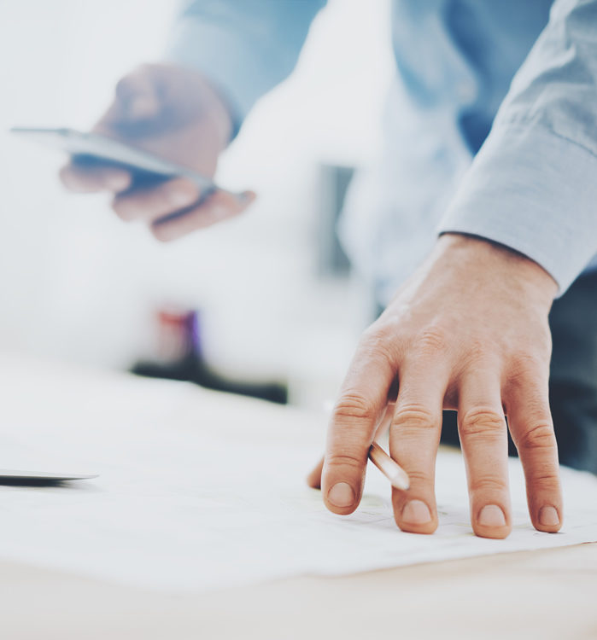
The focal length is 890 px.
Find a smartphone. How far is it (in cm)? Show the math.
Pixel: (113, 154)
Endpoints: (14, 127), (222, 190)
Size in the image = sqrt((222 - 14)**2 + (190 - 127)**2) = 217 px
True size ~ 13.5 cm
Distance from the camera = focal length * true size / size in the image = 890 * 13.5 / 217 = 55.4 cm
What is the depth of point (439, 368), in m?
0.372
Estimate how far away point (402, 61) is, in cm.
74.6
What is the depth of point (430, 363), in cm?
37.2
